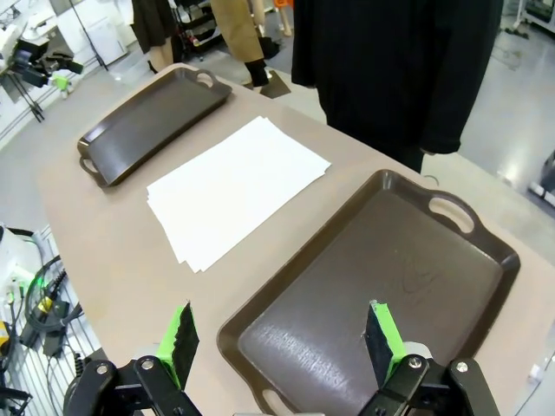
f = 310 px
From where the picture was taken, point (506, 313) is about 35.8 cm away.
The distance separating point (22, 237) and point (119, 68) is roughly 309.1 cm.
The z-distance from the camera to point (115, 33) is 308.6 cm.
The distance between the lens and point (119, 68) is 300.8 cm.
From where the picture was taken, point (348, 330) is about 39.5 cm away.
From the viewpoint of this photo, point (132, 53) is 317.1 cm away.
